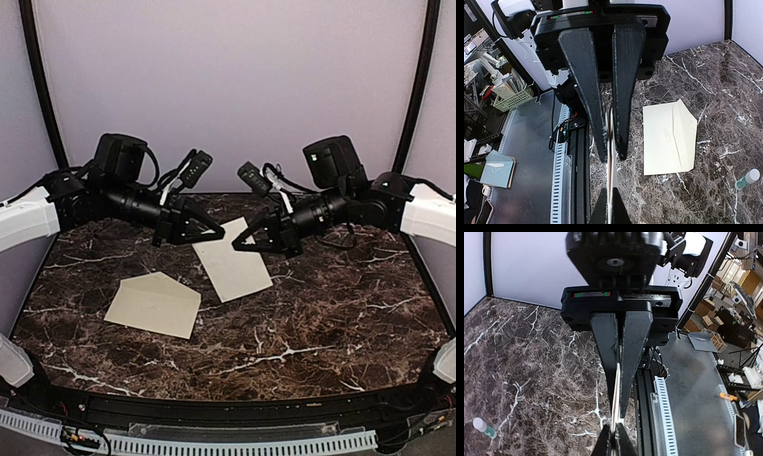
- the point at (625, 296) further than 0.2 metres from cam
- no
- distance camera the point at (694, 393)
Answer in a sentence.
- The point at (694, 393) sits about 0.543 metres away.
- What's the 3D distance the point at (710, 291) to the point at (587, 436)? Tell me briefly.
- Somewhere around 0.778 metres.
- how much further is the point at (567, 386) than the point at (587, 436) from the cam
Tell me briefly.
- 0.083 metres farther.
- Find out if the point at (715, 420) is farther than 0.21 metres from the camera
- yes
- Can you tell how far the point at (710, 291) is from the camera? Answer in a sentence.
- The depth is 0.637 metres.
- Is distance camera to the point at (507, 239) smaller than 0.8 metres?
- yes
